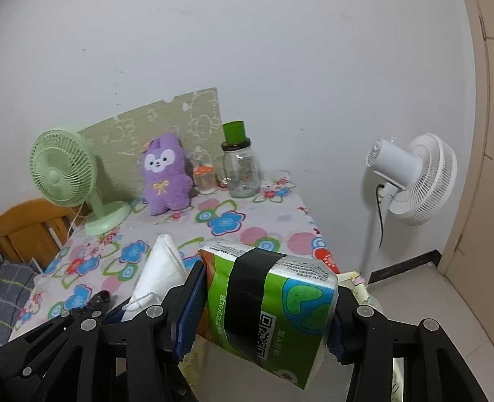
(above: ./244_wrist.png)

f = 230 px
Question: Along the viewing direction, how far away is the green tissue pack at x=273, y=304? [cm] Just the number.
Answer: 8.3

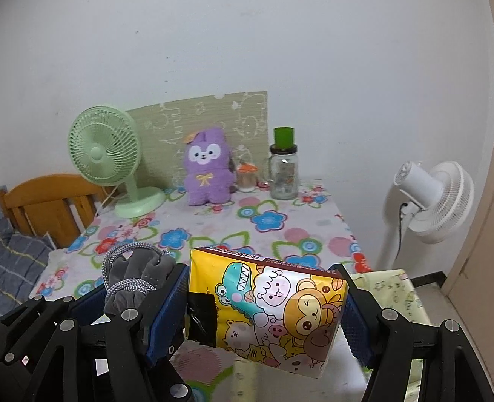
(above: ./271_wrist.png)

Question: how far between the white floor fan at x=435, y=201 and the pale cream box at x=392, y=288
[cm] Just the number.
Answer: 51.2

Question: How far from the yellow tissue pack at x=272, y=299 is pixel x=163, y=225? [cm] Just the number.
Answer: 51.8

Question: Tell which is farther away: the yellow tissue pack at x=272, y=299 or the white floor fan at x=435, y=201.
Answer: white floor fan

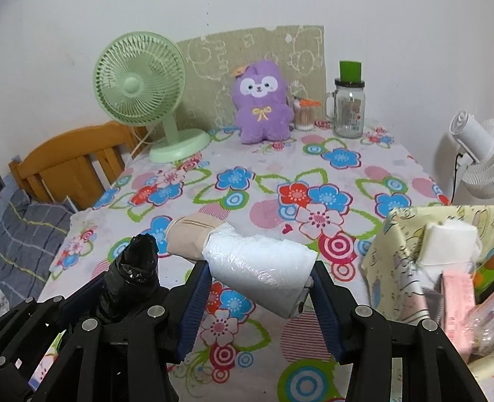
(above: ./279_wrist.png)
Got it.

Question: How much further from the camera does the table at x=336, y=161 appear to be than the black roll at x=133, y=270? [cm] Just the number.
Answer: 32.8

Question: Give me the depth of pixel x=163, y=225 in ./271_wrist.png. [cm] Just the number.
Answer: 55.8

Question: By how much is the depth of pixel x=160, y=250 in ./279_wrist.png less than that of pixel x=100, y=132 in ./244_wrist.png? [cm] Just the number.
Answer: 30.0

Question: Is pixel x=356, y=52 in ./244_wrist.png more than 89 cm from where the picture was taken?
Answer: no

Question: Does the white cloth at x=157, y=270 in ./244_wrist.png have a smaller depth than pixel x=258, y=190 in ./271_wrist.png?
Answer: yes

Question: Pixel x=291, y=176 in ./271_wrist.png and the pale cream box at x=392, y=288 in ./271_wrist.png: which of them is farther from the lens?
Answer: pixel x=291, y=176 in ./271_wrist.png

